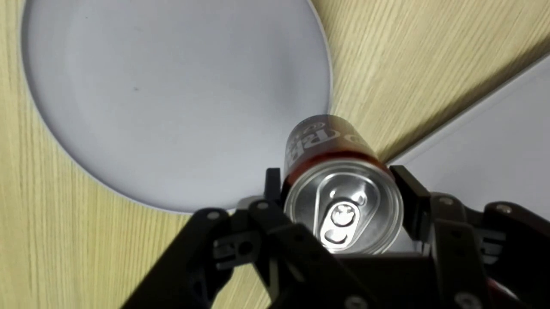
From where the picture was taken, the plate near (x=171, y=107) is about 0.294 m away.
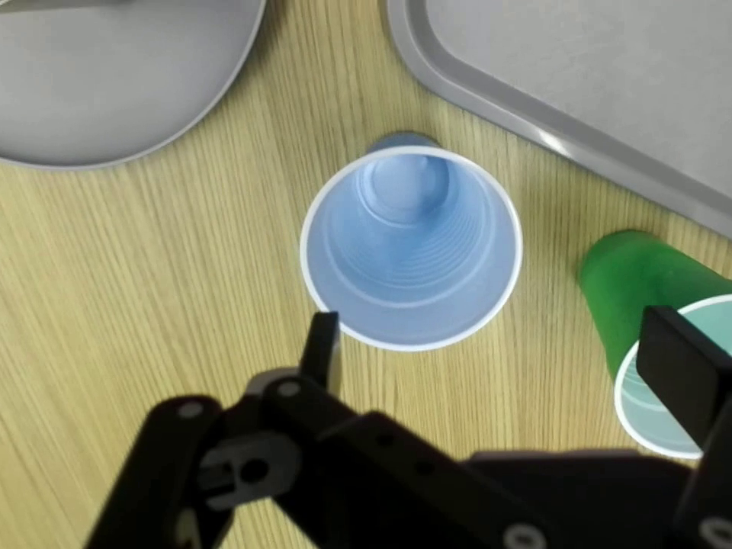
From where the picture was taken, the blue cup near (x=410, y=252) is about 0.315 m away.
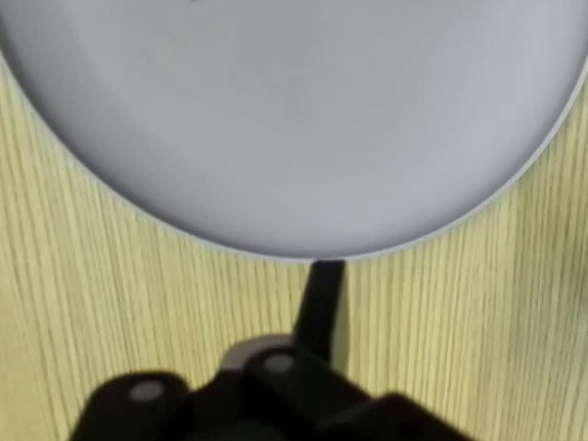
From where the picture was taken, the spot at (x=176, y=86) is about 0.354 m away.
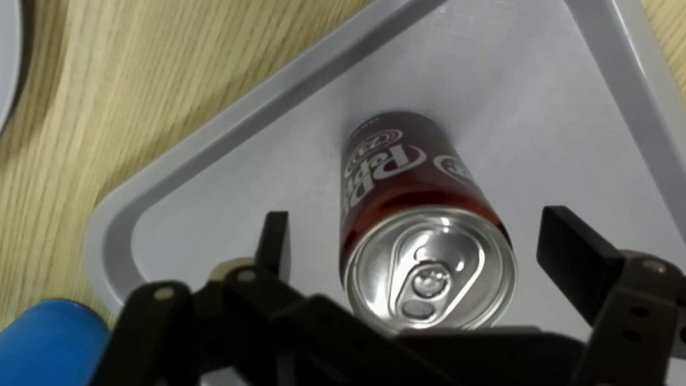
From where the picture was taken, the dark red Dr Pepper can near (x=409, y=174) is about 0.159 m away.
